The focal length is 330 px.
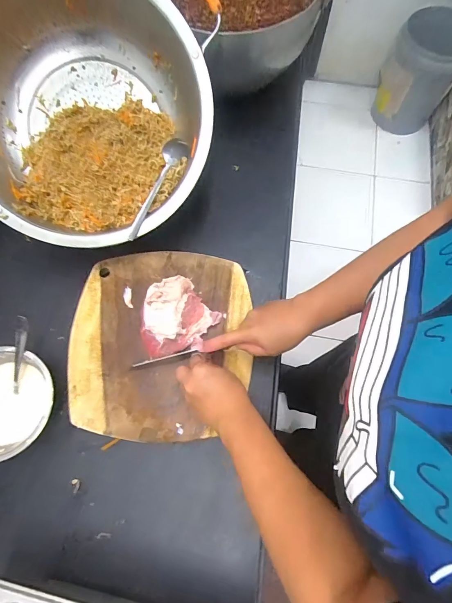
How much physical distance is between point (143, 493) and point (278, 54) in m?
0.812

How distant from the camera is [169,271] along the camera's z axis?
1.811ft

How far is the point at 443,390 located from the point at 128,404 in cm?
41.6

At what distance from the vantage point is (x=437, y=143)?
1.482m

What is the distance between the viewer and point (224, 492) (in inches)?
18.20

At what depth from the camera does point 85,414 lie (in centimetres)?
47.6

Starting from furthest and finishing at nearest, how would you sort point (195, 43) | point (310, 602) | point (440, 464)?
1. point (195, 43)
2. point (310, 602)
3. point (440, 464)

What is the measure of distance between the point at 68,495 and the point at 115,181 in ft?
1.565

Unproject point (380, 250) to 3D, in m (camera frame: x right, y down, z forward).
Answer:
(0.178, -0.059, 0.375)

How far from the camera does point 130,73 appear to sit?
54.9cm

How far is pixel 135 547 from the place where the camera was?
0.446 metres

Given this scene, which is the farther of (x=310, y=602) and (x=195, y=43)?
(x=195, y=43)

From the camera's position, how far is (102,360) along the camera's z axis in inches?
19.92

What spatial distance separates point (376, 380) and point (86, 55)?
2.128ft

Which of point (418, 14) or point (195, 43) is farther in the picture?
point (418, 14)

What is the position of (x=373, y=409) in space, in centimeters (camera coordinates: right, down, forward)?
(9.0, 6.6, 19.8)

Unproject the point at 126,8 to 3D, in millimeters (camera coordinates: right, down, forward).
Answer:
(-139, -410, 456)

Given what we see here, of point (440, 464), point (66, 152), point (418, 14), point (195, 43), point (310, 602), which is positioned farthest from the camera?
point (418, 14)

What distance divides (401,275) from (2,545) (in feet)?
1.969

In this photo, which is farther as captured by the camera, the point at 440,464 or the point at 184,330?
the point at 184,330

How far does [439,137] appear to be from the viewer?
1.463 metres

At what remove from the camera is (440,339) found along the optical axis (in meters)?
0.191

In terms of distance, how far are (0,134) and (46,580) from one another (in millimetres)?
657
